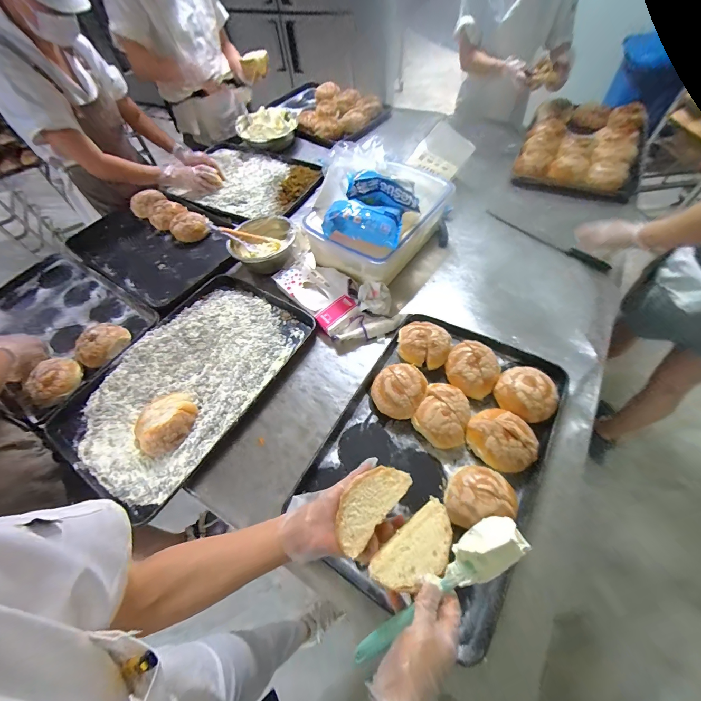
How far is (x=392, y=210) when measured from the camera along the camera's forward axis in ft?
2.649

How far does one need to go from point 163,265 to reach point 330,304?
23.95 inches

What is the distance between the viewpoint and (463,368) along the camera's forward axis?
2.340 ft

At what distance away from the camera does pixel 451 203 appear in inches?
42.13

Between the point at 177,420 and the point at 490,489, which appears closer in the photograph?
the point at 490,489

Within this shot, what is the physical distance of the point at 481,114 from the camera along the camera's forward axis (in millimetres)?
1449

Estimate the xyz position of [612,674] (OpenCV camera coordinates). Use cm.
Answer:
(82.8, 102.7, 101.0)

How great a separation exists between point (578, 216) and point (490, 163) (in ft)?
1.215

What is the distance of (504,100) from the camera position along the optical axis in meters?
1.349

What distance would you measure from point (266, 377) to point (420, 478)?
421 millimetres

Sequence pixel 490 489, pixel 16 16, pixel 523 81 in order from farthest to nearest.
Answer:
pixel 523 81 > pixel 16 16 > pixel 490 489

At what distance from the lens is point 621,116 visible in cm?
114.4

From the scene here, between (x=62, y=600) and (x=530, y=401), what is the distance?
2.355 ft

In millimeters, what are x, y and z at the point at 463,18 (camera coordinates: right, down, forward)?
(451, -1323, 1269)

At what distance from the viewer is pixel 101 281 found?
99.0cm

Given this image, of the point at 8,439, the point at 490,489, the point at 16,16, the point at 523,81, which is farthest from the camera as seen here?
the point at 523,81

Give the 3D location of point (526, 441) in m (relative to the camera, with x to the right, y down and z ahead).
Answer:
(0.337, 0.173, 0.611)

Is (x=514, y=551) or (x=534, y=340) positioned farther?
(x=534, y=340)

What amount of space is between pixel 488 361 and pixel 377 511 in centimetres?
42.7

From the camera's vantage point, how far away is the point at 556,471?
0.589 meters

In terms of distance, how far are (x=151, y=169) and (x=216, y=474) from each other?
3.339 feet

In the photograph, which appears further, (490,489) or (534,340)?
(534,340)

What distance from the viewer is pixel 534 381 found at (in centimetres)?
66.0
